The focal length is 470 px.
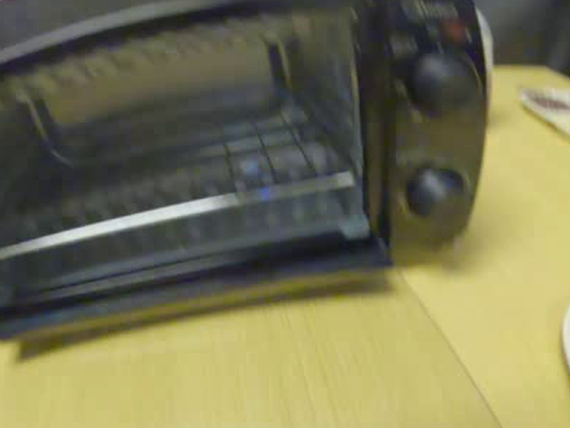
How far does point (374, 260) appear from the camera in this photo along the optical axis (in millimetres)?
287

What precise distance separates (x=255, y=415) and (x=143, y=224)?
13.9 centimetres

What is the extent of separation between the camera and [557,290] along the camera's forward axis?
285 millimetres

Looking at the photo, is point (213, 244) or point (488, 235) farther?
point (488, 235)

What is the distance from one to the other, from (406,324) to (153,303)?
15.4cm

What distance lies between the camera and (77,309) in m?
0.268

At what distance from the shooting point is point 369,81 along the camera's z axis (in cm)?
23.4

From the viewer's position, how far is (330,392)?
22.9cm

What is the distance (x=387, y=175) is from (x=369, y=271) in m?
0.069

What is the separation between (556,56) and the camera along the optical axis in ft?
2.447

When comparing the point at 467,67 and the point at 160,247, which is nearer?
the point at 467,67

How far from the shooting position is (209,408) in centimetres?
22.3

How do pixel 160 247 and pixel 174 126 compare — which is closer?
pixel 160 247

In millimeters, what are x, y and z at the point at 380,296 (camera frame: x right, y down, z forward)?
(62, 58, 293)

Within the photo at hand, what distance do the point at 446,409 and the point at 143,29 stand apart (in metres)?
0.258

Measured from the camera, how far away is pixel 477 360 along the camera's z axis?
24.0 centimetres

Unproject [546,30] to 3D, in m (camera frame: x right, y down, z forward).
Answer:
(0.480, -0.418, 0.710)

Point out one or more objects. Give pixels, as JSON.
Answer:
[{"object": "toaster oven", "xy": [180, 159]}]
